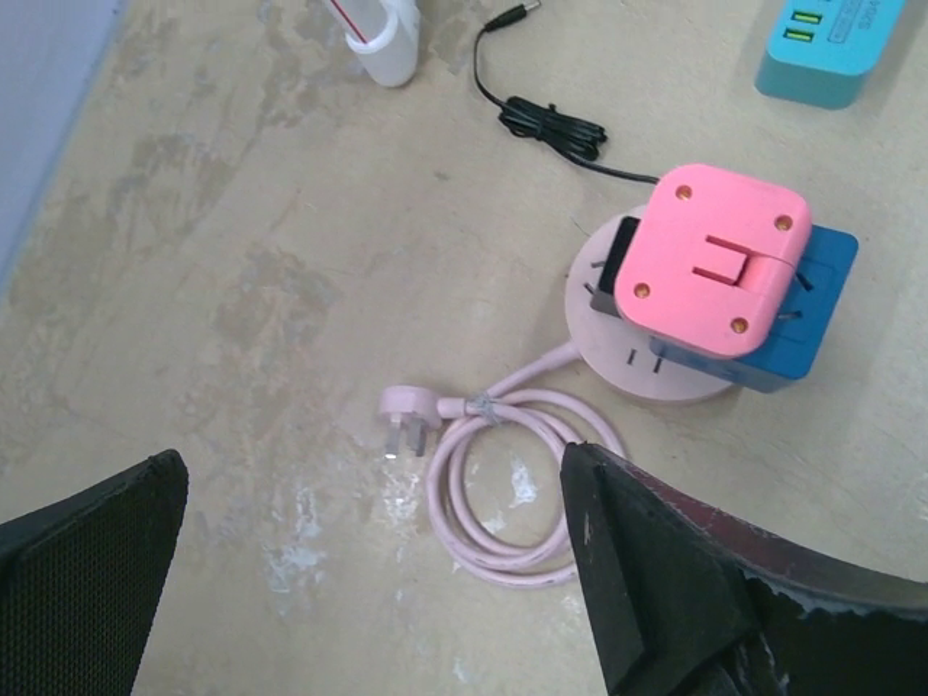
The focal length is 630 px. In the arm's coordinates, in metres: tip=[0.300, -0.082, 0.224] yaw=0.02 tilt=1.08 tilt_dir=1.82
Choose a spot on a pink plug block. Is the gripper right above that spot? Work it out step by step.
Pink plug block: pixel (702, 282)
Spot straight below the gripper: (548, 465)
Gap right in the image ≈ 0.078 m
Gap up in the image ≈ 0.064 m
Image right, in the arm's axes = (cos(yaw), sin(yaw)) = (cos(0.02), sin(0.02)) = (1.000, 0.020)
Image up, in the arm's axes = (-sin(yaw), cos(yaw)) = (-0.020, 1.000)
Move = gap right · image right + gap up · image up = 0.078 · (1.000, 0.020) + 0.064 · (-0.020, 1.000) = (0.077, 0.066) m
Goal = tip + move = (0.300, -0.082) + (0.077, 0.066) = (0.377, -0.016) m
Length of the move = √(0.077² + 0.066²) = 0.101 m
Lined up (within 0.02 m)? 0.101 ≥ 0.02, so no
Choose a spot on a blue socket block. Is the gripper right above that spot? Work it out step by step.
Blue socket block: pixel (775, 366)
Spot straight below the gripper: (548, 465)
Gap right in the image ≈ 0.102 m
Gap up in the image ≈ 0.035 m
Image right, in the arm's axes = (cos(yaw), sin(yaw)) = (cos(0.02), sin(0.02)) = (1.000, 0.020)
Image up, in the arm's axes = (-sin(yaw), cos(yaw)) = (-0.020, 1.000)
Move = gap right · image right + gap up · image up = 0.102 · (1.000, 0.020) + 0.035 · (-0.020, 1.000) = (0.101, 0.037) m
Goal = tip + move = (0.300, -0.082) + (0.101, 0.037) = (0.401, -0.045) m
Length of the move = √(0.101² + 0.037²) = 0.108 m
Lined up (within 0.02 m)? 0.108 ≥ 0.02, so no
